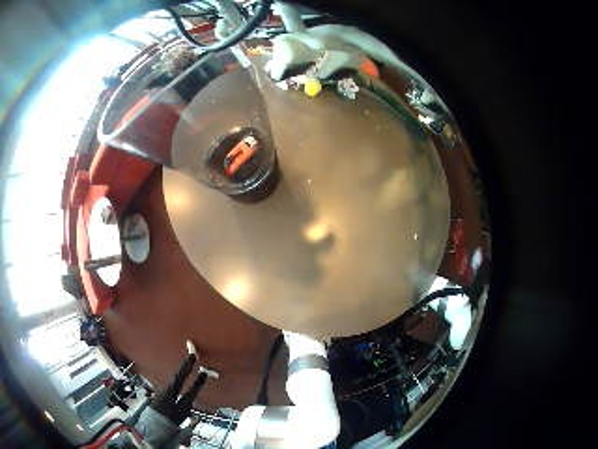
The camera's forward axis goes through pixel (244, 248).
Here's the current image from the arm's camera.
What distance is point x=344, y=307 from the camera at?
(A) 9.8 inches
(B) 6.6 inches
A
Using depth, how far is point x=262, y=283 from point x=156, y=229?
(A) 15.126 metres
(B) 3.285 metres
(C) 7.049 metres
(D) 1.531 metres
D
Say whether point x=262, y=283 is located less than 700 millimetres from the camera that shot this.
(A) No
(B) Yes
B
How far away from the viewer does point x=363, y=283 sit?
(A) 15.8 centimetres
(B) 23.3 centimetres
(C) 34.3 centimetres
B
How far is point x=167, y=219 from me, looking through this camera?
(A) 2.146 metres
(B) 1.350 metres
B
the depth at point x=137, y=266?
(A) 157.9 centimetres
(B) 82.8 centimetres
A
